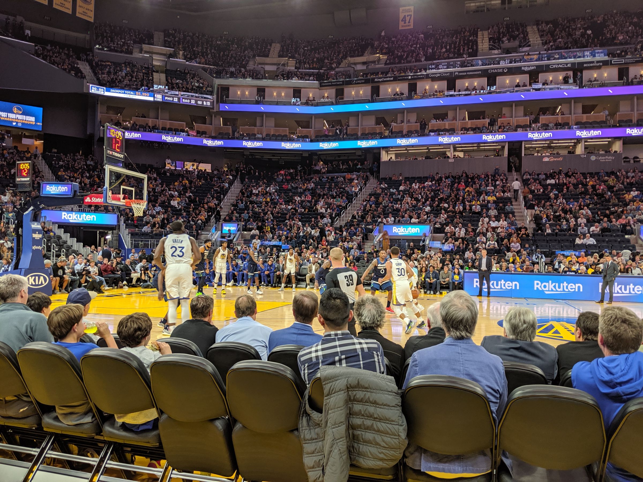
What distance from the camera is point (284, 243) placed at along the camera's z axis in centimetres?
2445

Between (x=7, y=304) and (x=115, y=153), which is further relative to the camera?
(x=115, y=153)

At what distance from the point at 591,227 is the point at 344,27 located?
31537 millimetres

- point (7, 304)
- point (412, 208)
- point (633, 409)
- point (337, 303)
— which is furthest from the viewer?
point (412, 208)

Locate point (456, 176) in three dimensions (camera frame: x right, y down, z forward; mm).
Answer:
(9773, -4707, 29891)

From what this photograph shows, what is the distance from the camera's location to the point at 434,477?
2.28 metres

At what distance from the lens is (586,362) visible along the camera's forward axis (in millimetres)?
2488

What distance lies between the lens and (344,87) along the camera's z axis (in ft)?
119

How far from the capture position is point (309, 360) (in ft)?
8.05

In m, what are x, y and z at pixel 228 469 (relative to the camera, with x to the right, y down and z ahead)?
(-0.59, 1.44, 2.60)

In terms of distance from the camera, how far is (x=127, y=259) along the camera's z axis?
20.7 m

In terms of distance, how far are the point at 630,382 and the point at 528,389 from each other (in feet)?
2.31

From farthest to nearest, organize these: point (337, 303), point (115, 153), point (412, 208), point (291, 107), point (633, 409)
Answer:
point (291, 107) → point (412, 208) → point (115, 153) → point (337, 303) → point (633, 409)

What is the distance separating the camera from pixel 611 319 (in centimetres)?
249

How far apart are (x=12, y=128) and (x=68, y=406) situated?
37.4 meters

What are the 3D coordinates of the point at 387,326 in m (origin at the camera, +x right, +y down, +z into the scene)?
(1.56, 2.01, 9.70)

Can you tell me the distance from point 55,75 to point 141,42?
404 inches

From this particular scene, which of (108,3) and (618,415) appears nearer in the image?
(618,415)

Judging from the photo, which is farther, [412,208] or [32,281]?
[412,208]

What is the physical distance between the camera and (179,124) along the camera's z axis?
34.8 metres

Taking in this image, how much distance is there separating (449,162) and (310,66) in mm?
16723

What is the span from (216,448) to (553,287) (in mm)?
15625

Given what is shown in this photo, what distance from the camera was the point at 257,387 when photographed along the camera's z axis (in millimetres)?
2318
